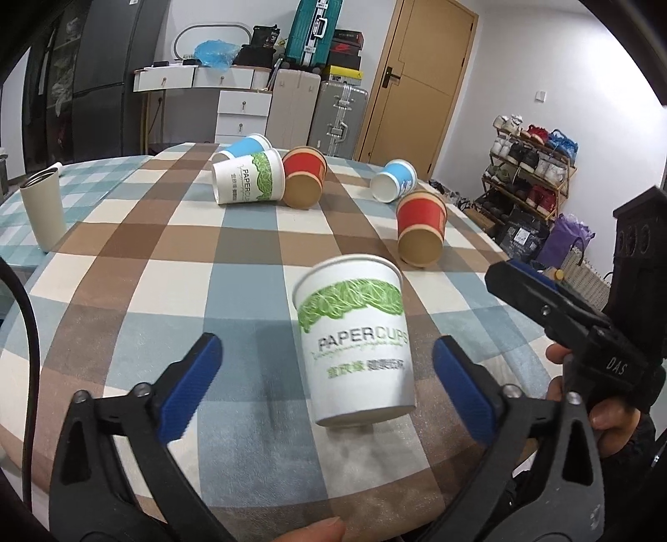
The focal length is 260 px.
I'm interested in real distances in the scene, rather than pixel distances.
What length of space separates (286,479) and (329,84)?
1896mm

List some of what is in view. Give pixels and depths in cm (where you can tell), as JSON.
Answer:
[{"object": "shoe rack", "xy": [530, 167], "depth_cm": 130.6}, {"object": "beige tumbler", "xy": [44, 213]}, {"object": "checked tablecloth", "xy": [167, 250], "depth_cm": 24.0}]

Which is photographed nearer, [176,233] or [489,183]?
[176,233]

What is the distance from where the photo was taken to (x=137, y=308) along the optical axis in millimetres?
171

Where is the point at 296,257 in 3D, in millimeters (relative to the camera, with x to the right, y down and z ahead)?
(-33, -7, 272)

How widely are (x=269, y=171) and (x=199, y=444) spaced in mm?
305

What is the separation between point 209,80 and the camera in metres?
1.25

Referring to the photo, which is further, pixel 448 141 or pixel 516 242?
pixel 448 141

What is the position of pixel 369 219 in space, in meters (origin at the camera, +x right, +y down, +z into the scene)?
(0.063, -0.067, 0.379)

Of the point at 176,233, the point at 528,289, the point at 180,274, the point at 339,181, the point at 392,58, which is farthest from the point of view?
the point at 392,58

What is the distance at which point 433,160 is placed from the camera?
8.432ft

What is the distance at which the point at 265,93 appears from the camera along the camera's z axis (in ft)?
4.60

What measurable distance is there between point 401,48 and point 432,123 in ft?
2.93

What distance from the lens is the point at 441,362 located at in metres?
0.10

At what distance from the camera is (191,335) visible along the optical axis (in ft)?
0.54

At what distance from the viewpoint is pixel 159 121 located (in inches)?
65.82

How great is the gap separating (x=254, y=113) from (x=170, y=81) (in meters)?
0.69

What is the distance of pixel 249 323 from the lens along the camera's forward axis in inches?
7.47
